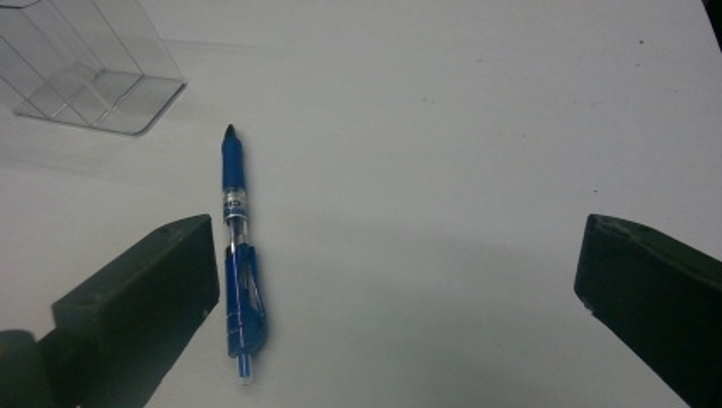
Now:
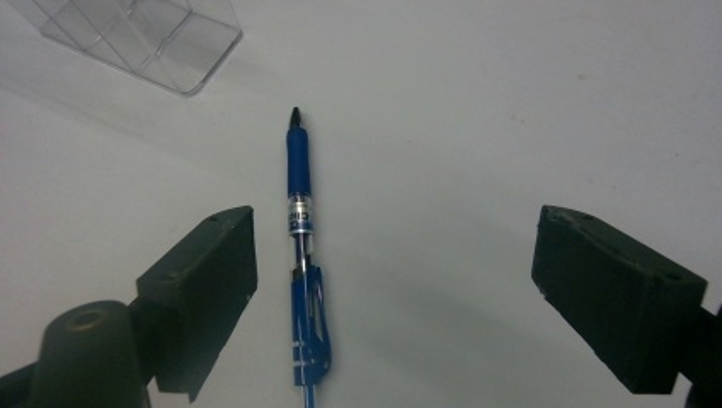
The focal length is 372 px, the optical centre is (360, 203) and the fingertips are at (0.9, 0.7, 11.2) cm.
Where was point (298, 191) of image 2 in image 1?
[231, 185]
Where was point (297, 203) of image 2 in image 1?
[228, 194]
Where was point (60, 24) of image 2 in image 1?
[33, 102]
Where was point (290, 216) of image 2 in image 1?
[224, 206]
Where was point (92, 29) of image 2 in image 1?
[61, 100]
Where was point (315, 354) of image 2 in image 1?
[248, 322]
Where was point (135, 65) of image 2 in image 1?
[93, 121]
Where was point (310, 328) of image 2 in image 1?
[243, 299]
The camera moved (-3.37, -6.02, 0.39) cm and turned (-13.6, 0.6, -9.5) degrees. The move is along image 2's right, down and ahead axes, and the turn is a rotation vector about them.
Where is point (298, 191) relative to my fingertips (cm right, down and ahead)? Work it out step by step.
In image 1: (231, 185)
Lens distortion: small
Corrected for the turn = (231, 185) rotated by (13.6, -0.6, 9.5) degrees = (233, 71)
Shift in y = 71 − 191 = -120 px
Pixels from centre = 71 − 203 = -132 px
Depth = (focal length × move down − pixels from centre × move ahead) ÷ shift = (372 × (-6.02) − (-132) × 0.39) ÷ (-120) = (-2239.44 − (-51.48)) ÷ (-120) = -2187.96 ÷ (-120) = 18.2 cm
Right of the camera = (x − centre x) × depth ÷ focal length = (298 − 360) × 18.2 ÷ 372 = -3.0 cm
Down from the camera = (y − centre y) × depth ÷ focal length = (191 − 203) × 18.2 ÷ 372 = -0.6 cm
From the fingertips = (right, down, depth) − fingertips = (-3.0, -0.6, 18.2) − (0.9, 0.7, 11.2) = (-3.9, -1.3, 7.0) cm
Between the fingers? no
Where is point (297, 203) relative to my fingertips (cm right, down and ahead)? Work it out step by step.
In image 1: (228, 194)
Lens distortion: small
Corrected for the turn = (228, 194) rotated by (13.6, -0.6, 9.5) degrees = (229, 80)
Shift in y = 80 − 203 = -123 px
Pixels from centre = 80 − 203 = -123 px
Depth = (focal length × move down − pixels from centre × move ahead) ÷ shift = (372 × (-6.02) − (-123) × 0.39) ÷ (-123) = (-2239.44 − (-47.97)) ÷ (-123) = -2191.47 ÷ (-123) = 17.8 cm
Right of the camera = (x − centre x) × depth ÷ focal length = (297 − 360) × 17.8 ÷ 372 = -3.0 cm
Down from the camera = (y − centre y) × depth ÷ focal length = (203 − 203) × 17.8 ÷ 372 = 0.0 cm
From the fingertips = (right, down, depth) − fingertips = (-3.0, 0.0, 17.8) − (0.9, 0.7, 11.2) = (-3.9, -0.7, 6.6) cm
Between the fingers? no
